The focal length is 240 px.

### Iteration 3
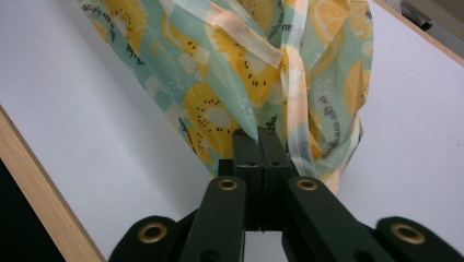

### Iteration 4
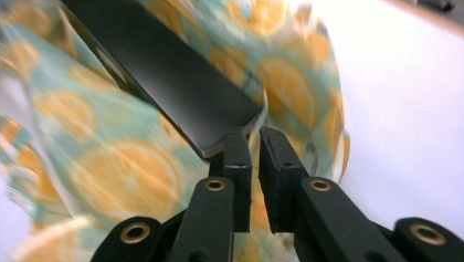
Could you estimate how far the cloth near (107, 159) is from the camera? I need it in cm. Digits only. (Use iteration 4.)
11.6
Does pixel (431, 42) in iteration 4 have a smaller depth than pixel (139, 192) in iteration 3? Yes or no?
no
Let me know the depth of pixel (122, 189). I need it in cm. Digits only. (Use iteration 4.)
9.4
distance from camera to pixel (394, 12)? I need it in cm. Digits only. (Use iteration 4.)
33.6
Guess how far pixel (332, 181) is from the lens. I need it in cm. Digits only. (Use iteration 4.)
7.0
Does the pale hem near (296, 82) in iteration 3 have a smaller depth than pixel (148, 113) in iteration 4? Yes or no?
yes
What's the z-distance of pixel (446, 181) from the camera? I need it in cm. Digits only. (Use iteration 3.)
23.5
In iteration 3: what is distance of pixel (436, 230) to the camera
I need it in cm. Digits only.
20.5
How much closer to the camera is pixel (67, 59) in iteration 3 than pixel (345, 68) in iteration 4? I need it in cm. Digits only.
6.1
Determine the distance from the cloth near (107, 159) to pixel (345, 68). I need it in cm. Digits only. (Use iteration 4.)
24.6
